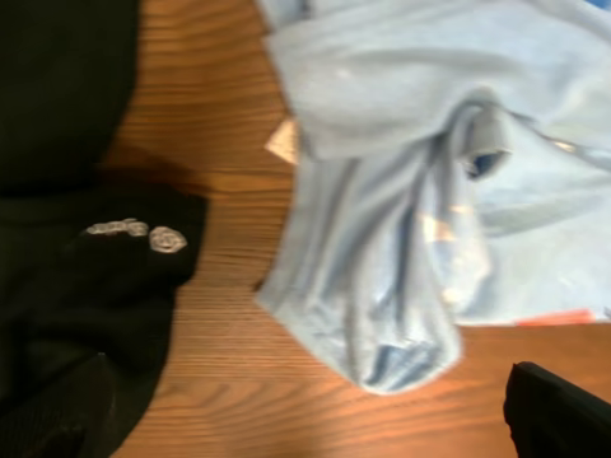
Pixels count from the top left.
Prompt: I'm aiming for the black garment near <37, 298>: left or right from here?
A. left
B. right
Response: A

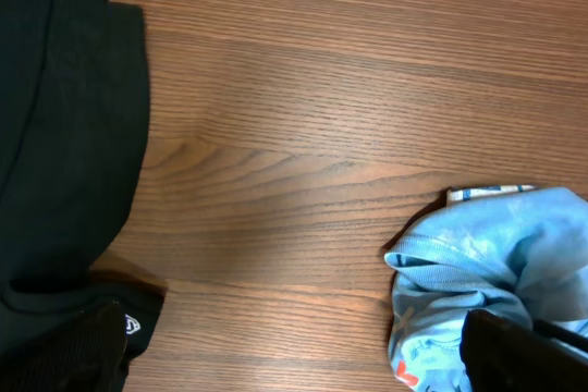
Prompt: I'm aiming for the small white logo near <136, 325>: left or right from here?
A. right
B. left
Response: B

